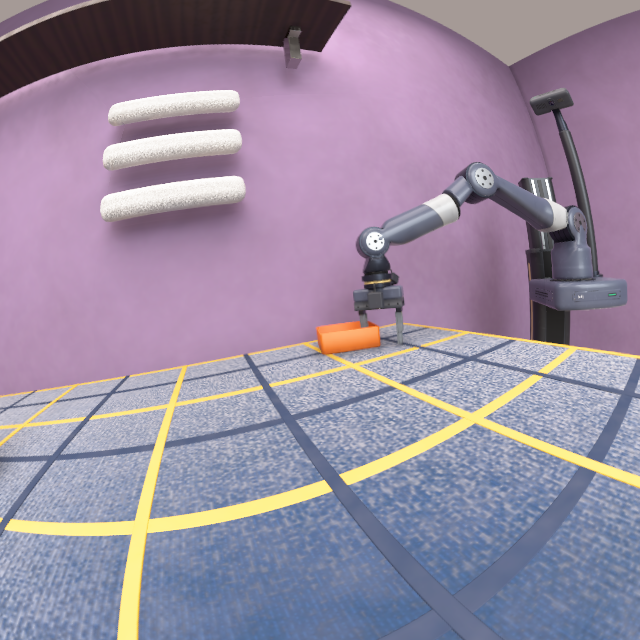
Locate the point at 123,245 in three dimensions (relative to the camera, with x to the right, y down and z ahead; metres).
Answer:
(-0.574, -0.218, 0.686)

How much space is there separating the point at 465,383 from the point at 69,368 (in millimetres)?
1014

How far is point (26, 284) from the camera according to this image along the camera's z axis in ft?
1.834

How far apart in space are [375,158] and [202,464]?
1.095 meters

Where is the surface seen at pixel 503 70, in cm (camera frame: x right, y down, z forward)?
(149.2, -202.9, 136.1)

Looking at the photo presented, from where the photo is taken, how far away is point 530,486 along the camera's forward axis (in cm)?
15.2

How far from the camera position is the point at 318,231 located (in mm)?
905

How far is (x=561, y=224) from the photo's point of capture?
1.903 feet

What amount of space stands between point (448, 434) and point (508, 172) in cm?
175.7

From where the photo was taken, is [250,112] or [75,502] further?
[250,112]

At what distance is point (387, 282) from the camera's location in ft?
2.052

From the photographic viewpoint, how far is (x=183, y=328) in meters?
0.774

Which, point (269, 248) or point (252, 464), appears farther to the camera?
point (269, 248)

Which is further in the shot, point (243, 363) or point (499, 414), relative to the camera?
point (243, 363)

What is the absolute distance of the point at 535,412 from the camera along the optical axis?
0.248 metres

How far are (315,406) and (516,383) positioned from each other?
0.287m

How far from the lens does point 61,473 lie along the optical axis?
0.674 feet

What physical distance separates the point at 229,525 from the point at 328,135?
1.094 meters

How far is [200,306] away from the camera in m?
0.789

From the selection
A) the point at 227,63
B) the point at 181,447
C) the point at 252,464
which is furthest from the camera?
the point at 227,63

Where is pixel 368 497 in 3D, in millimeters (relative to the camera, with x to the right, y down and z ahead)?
(38, 137, 192)

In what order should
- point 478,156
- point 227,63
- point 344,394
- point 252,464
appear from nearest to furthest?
point 252,464, point 344,394, point 227,63, point 478,156

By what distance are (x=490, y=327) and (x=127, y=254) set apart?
154.3cm
